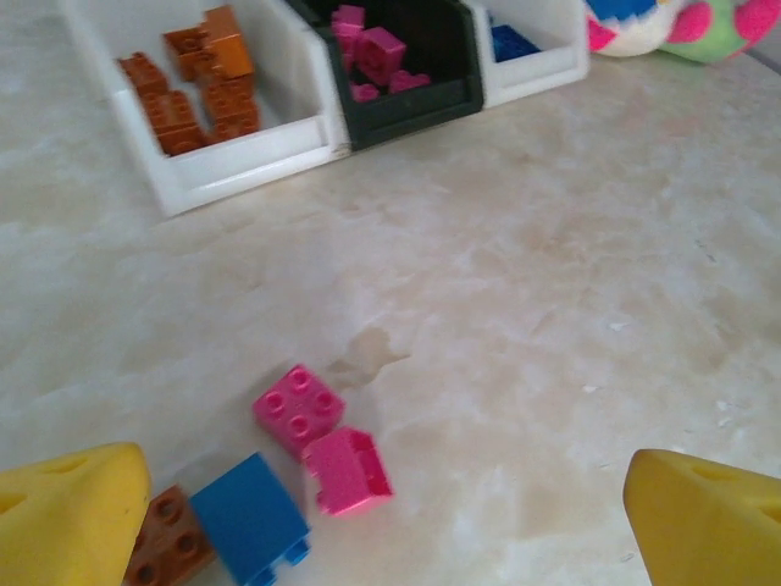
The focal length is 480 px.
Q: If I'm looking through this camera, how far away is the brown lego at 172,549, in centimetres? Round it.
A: Approximately 18 centimetres.
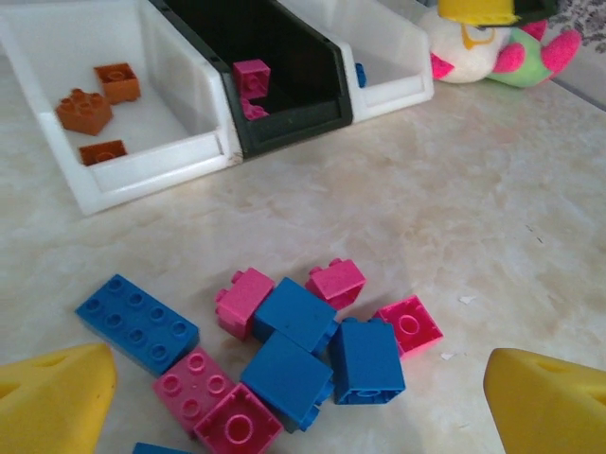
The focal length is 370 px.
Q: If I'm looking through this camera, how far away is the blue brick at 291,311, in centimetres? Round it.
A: Approximately 22 centimetres.
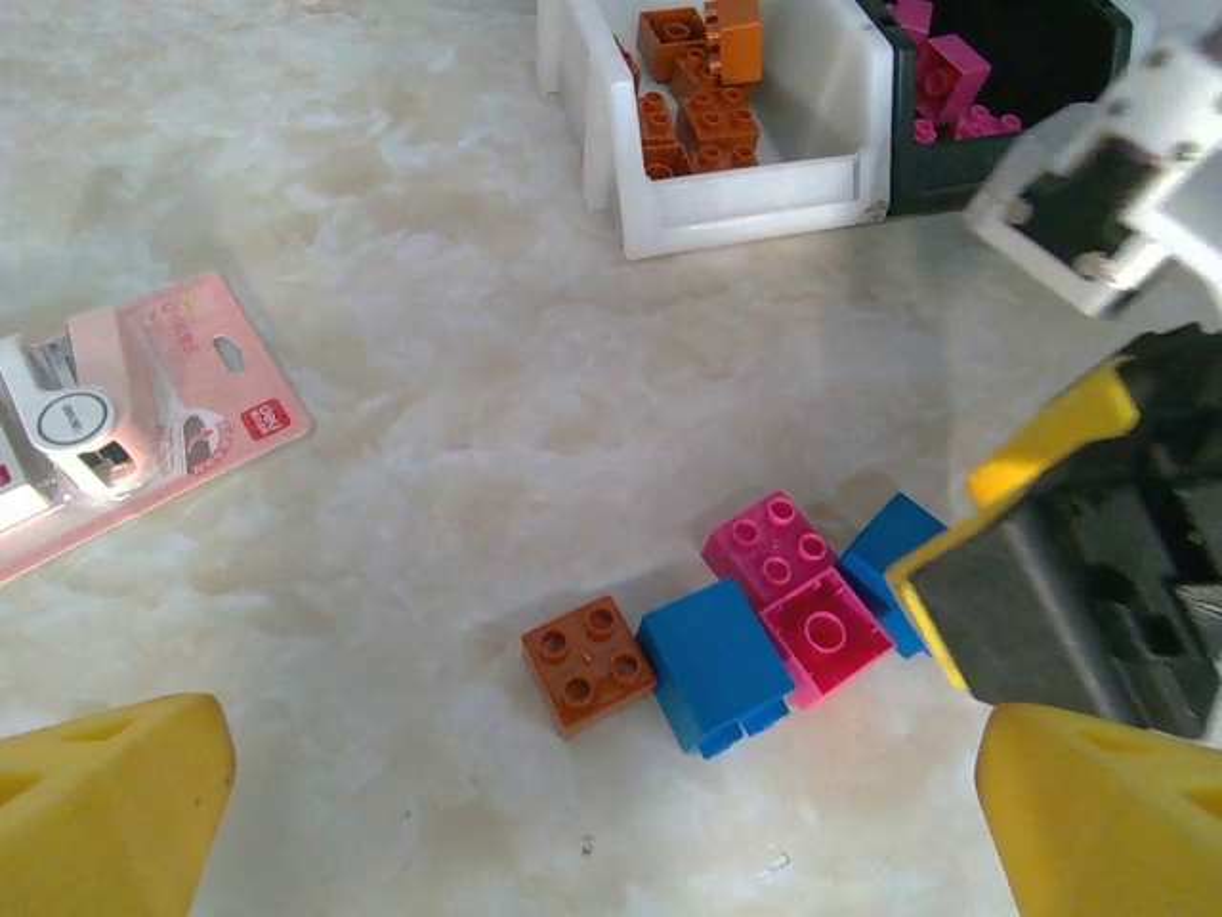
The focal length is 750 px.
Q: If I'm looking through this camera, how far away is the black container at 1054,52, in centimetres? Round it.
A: Approximately 36 centimetres.
